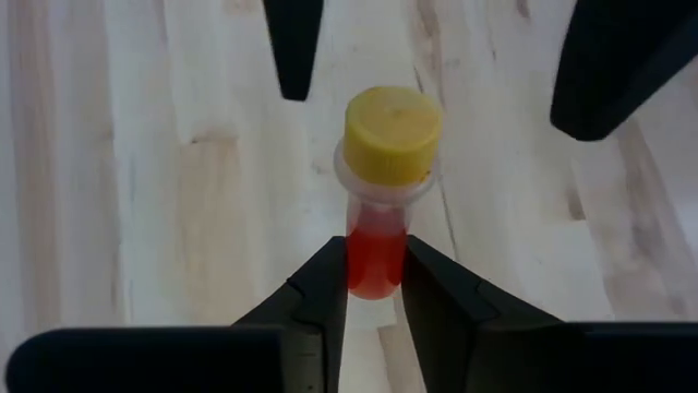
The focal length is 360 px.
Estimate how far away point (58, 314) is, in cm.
23.7
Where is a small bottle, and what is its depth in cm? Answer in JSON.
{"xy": [386, 149], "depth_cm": 5.5}
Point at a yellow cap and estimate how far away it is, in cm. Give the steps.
Location: (394, 115)
Opposite edges: (392, 86), (392, 185)
Size in the image = 185 - 86 = 99 px
True size ~ 1.7 cm
Depth = focal length * true size / size in the image = 360 * 1.7 / 99 = 6.2 cm
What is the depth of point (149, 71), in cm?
26.0
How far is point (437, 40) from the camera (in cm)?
25.0
